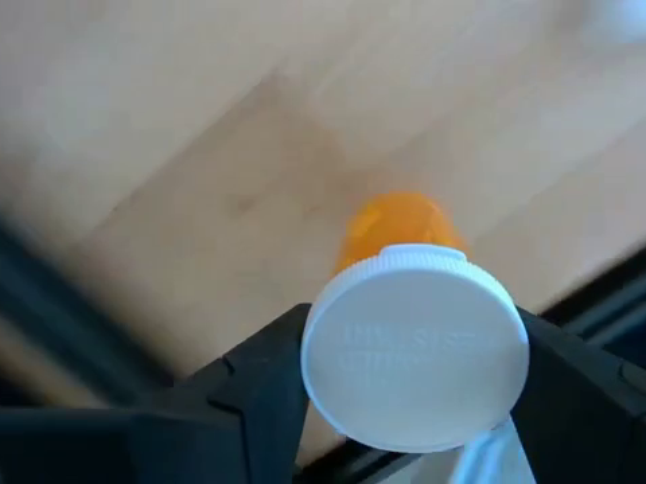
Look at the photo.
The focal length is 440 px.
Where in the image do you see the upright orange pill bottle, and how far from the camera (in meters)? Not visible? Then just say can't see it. x=412, y=335, 0.093 m
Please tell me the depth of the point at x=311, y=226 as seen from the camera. 0.172 m
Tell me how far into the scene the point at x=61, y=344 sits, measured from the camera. 0.161 m
